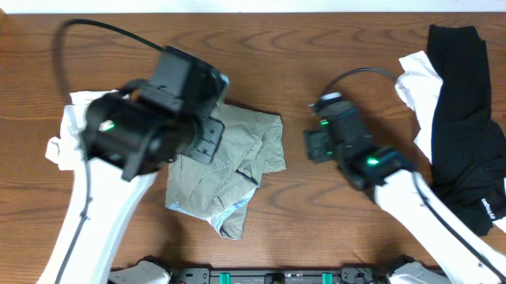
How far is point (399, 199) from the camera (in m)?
0.508
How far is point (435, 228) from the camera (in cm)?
46.8
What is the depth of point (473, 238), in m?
0.449
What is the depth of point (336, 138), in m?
0.612
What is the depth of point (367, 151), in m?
0.601
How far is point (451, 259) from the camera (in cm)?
44.4
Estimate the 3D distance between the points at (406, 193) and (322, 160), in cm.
23.5
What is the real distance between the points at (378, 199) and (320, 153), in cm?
19.4
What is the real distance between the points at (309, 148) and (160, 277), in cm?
37.5
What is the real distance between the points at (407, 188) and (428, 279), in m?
0.193
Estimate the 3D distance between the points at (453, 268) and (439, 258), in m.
0.026
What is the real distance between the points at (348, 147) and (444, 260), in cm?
21.3
